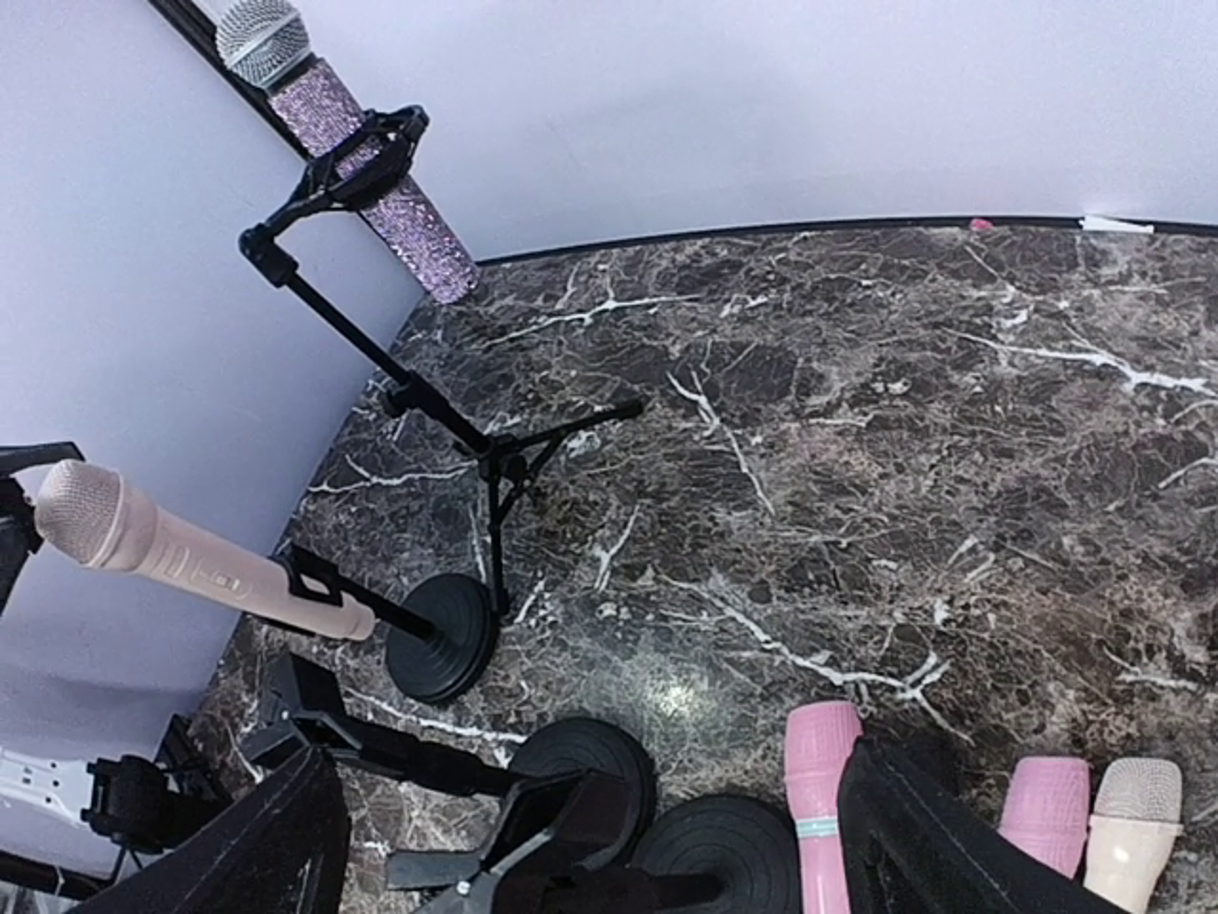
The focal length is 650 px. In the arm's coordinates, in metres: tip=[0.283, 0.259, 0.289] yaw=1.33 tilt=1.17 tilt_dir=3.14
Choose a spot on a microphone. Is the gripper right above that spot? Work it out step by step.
Microphone: at (90, 515)
Going straight down, the gripper lands at: (851, 839)
Offset right in the picture ≈ -0.234 m
Offset up in the picture ≈ 0.103 m
Picture right, in the arm's axes = (cos(yaw), sin(yaw)) = (cos(1.33), sin(1.33)) = (0.238, 0.971)
Picture up, in the arm's axes = (-sin(yaw), cos(yaw)) = (-0.971, 0.238)
Move = offset right × picture right + offset up × picture up = -0.234 × (0.238, 0.971) + 0.103 × (-0.971, 0.238) = (-0.156, -0.203) m
Goal = tip + move = (0.283, 0.259) + (-0.156, -0.203) = (0.127, 0.056) m
Distance to move = √((-0.156)² + (-0.203)²) = 0.256 m
Lined up (within 0.02 m)? 0.256 ≥ 0.02, so no
